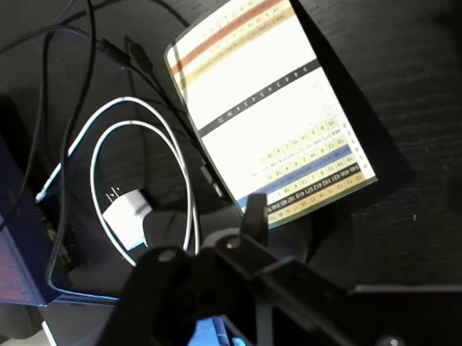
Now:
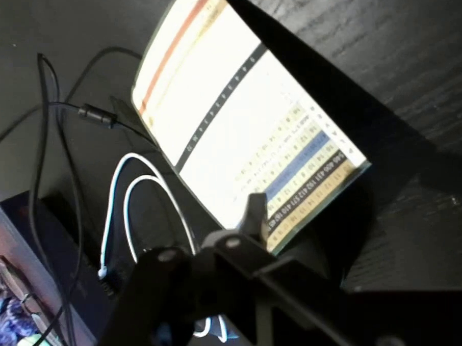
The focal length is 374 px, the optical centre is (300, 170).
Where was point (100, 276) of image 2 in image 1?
[37, 199]
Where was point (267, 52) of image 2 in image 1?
[320, 68]
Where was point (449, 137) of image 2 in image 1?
[428, 173]
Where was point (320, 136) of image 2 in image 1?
[344, 148]
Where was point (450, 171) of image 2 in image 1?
[419, 196]
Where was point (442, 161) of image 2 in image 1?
[416, 188]
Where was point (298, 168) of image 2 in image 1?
[319, 167]
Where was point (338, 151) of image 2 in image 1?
[355, 163]
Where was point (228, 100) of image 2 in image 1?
[273, 94]
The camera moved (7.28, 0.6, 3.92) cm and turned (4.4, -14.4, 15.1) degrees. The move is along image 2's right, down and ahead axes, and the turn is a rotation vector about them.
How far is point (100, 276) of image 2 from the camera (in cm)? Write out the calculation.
Same point in image 1: (37, 199)
Lens distortion: small
Without the rotation = (37, 199) rotated by (-4.4, 14.4, -15.1) degrees = (173, 271)
Parallax in x = 173 - 100 = 73 px
Pixels from centre = 173 - 300 = -127 px
Depth = (focal length × move right - pixels from centre × move ahead) / parallax = (374 × 7.28 - (-127) × 3.92) / 73 = (2722.72 - (-497.84)) / 73 = 3220.56 / 73 = 44.1 cm
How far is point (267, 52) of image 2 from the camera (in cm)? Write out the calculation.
Same point in image 1: (320, 68)
Lens distortion: small
Without the rotation = (320, 68) rotated by (-4.4, 14.4, -15.1) degrees = (391, 81)
Parallax in x = 391 - 267 = 124 px
Pixels from centre = 391 - 300 = 91 px
Depth = (focal length × move right - pixels from centre × move ahead) / parallax = (374 × 7.28 - 91 × 3.92) / 124 = (2722.72 - 356.72) / 124 = 2366 / 124 = 19.1 cm
